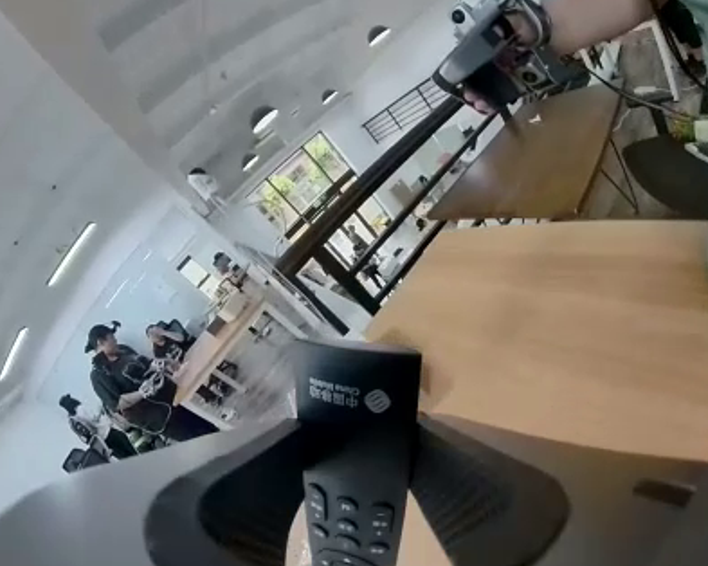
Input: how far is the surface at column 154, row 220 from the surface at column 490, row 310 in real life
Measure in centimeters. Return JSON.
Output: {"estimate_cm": 575.1}
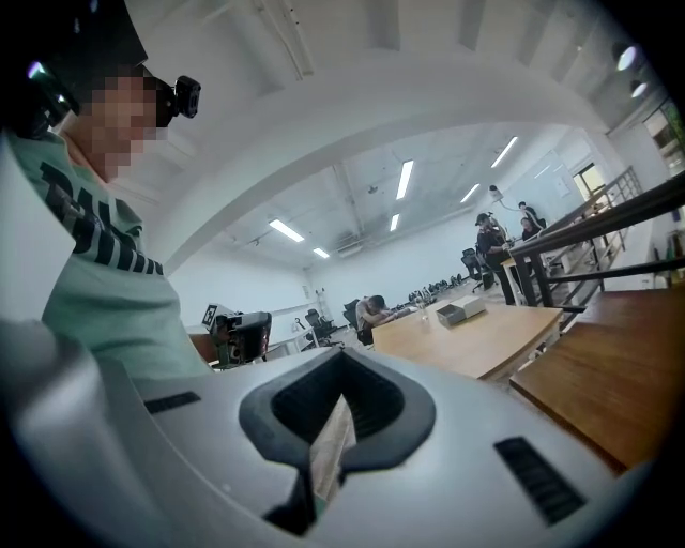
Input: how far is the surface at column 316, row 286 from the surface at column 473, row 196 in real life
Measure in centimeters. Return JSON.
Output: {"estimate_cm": 755.6}
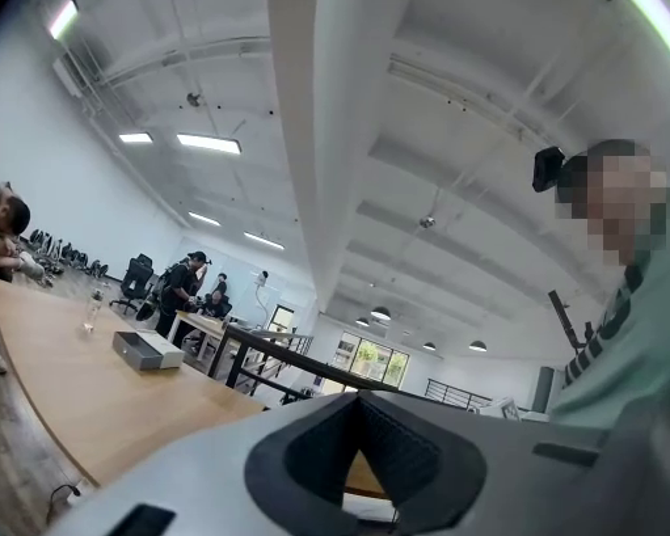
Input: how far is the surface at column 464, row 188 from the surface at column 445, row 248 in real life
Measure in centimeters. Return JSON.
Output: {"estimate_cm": 140.6}
